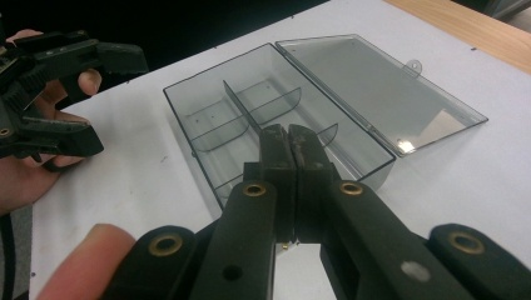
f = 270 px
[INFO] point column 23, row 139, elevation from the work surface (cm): 9.8
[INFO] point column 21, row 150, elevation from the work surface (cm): 9.4
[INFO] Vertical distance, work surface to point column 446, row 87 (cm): 0.0
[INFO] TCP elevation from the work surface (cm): 11.5
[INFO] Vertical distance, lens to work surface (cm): 20.9
